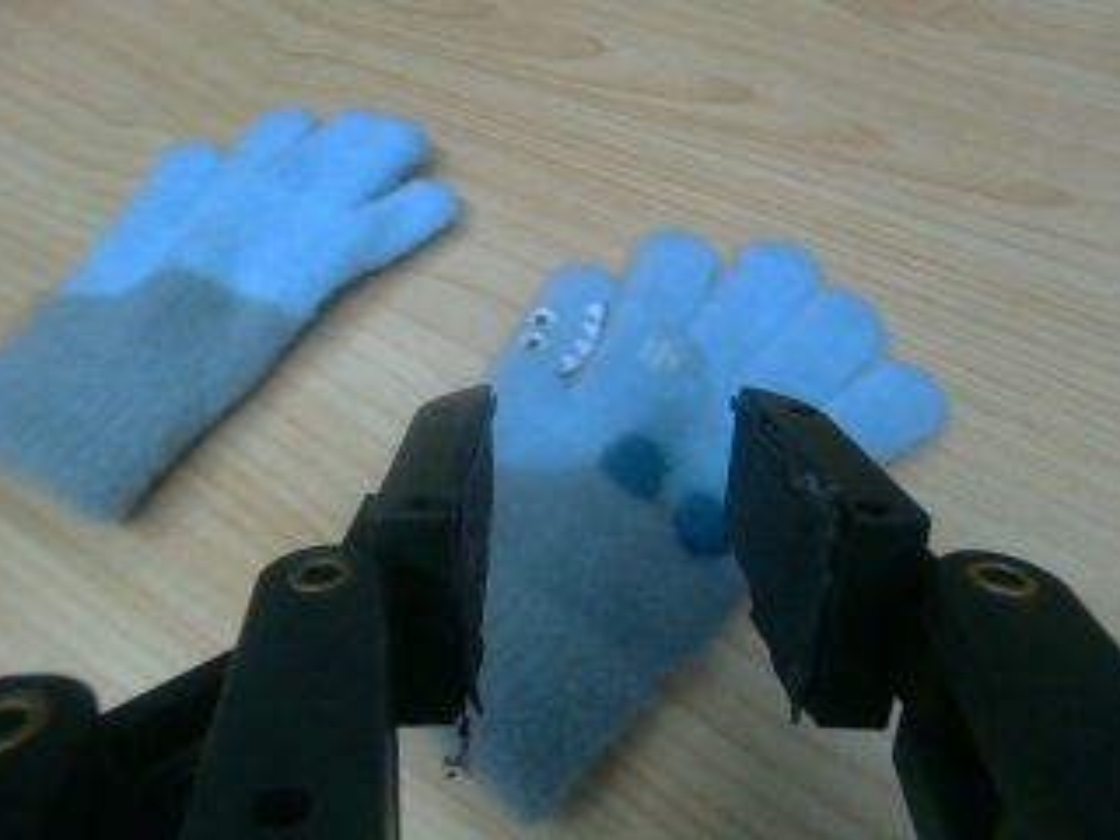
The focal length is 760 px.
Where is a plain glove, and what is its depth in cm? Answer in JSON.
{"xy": [173, 292], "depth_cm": 18.1}
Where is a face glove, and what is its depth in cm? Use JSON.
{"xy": [673, 421], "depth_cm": 16.4}
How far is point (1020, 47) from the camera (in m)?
0.218
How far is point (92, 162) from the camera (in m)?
0.226
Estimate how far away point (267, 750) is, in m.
0.051
